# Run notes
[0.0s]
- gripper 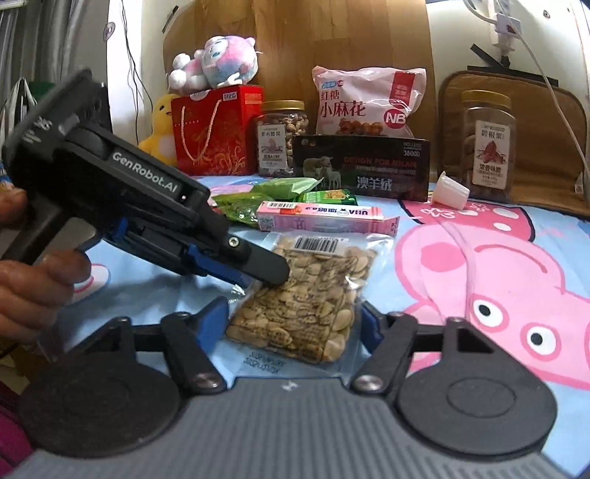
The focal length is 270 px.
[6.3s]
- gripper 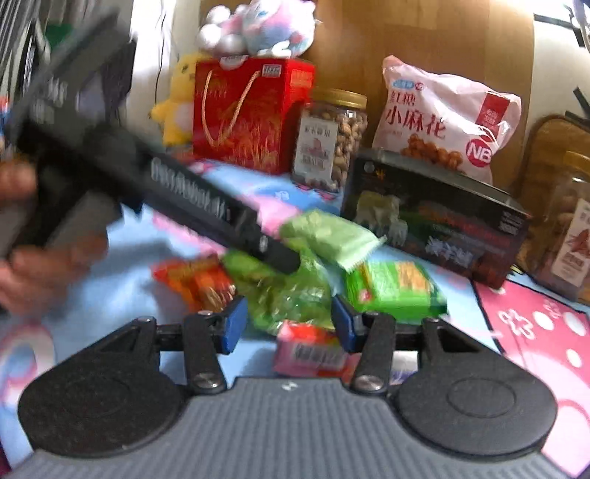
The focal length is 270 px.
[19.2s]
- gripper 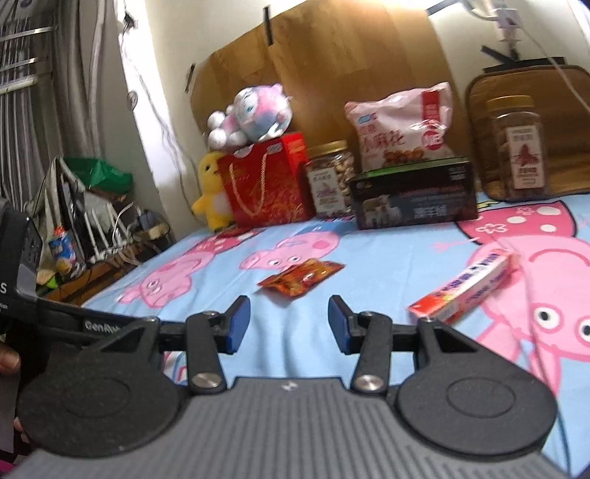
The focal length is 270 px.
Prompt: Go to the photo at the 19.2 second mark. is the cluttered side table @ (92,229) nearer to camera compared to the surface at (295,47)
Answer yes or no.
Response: No

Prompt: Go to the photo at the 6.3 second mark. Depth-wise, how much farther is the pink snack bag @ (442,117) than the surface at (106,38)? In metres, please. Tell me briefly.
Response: 0.24 meters farther.

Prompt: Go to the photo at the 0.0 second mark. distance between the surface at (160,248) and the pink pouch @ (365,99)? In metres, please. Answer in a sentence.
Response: The distance is about 0.47 meters.

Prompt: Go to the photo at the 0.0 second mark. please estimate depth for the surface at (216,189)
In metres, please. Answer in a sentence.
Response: I'd say 0.45 meters.

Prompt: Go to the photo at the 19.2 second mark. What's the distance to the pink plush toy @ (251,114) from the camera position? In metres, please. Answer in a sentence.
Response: It's 0.59 meters away.

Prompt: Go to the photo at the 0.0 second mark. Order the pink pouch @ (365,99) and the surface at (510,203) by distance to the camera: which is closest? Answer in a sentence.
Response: The nearer one is the surface at (510,203).

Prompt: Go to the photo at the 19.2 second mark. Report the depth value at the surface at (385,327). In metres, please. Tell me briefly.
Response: Looks like 0.08 meters.

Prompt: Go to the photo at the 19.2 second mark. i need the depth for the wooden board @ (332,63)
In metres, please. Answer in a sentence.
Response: It's roughly 0.56 meters from the lens.

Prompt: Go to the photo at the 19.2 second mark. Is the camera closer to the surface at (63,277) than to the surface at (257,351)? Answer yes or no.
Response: No

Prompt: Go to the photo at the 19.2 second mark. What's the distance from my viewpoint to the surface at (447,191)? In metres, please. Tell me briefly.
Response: Roughly 0.35 meters from the viewpoint.

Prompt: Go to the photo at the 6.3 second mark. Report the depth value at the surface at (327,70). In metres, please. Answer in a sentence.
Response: Its depth is about 0.45 meters.

